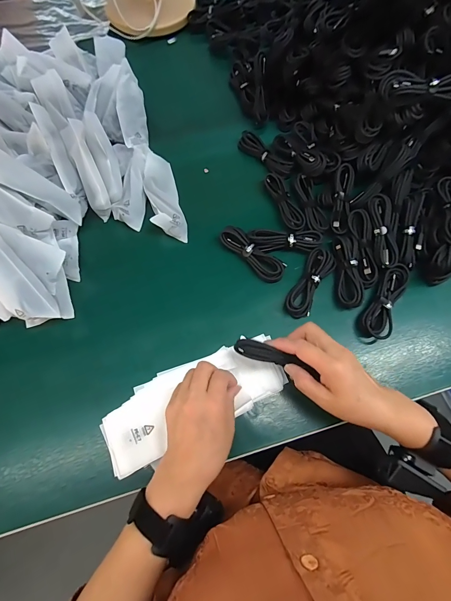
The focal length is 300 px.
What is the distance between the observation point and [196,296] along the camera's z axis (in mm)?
477

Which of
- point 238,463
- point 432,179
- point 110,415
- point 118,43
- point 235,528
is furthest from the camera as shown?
point 118,43

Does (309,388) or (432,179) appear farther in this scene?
(432,179)

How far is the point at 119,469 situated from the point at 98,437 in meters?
0.05

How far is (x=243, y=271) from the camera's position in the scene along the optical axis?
47.8 centimetres

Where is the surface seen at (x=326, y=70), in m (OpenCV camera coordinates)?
(0.158, -0.360, 0.474)

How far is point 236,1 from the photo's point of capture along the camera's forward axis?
2.052 ft

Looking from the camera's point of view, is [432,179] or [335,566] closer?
[335,566]

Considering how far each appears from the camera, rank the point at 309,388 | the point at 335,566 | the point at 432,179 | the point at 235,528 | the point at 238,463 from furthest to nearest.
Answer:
the point at 432,179 → the point at 238,463 → the point at 309,388 → the point at 235,528 → the point at 335,566

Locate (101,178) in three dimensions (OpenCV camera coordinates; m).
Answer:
(-0.189, -0.186, 0.462)

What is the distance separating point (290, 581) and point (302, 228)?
0.41 metres

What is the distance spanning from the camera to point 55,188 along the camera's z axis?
1.447ft

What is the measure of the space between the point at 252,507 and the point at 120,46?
80.1 centimetres

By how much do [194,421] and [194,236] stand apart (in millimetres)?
292

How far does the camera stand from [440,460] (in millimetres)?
315

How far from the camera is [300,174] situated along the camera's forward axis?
49.6 cm

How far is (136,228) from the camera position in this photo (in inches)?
18.69

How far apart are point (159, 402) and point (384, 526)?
25.6 centimetres

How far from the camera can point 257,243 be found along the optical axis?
456 millimetres

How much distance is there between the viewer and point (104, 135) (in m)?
0.50

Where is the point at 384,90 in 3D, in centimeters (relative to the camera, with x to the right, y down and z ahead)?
(20.6, -27.3, 39.3)

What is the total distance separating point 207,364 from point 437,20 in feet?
1.81
